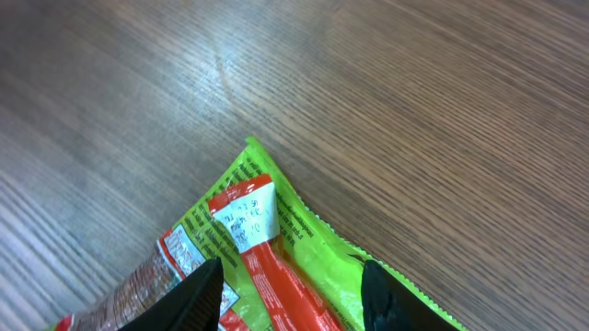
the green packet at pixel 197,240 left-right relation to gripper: left
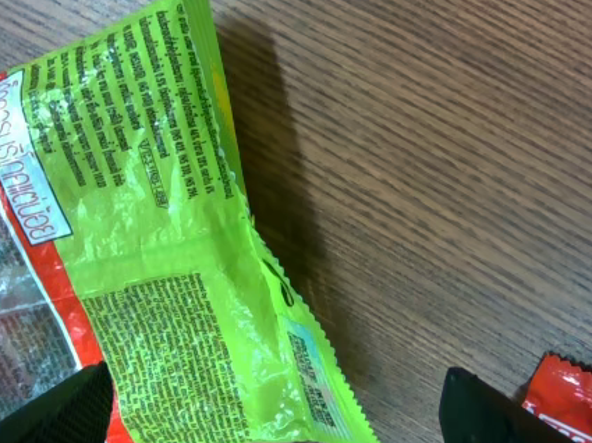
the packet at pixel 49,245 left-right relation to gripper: left
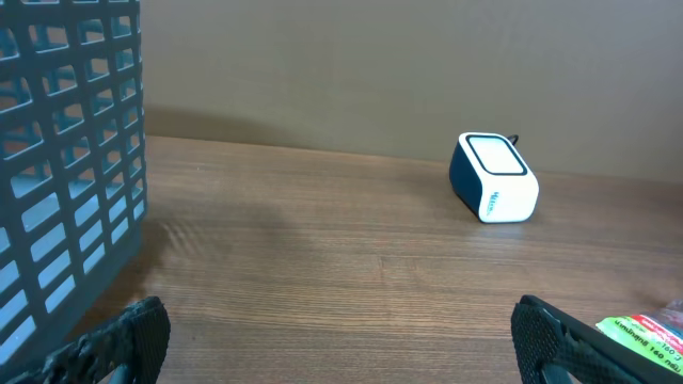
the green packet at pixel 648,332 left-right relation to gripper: right
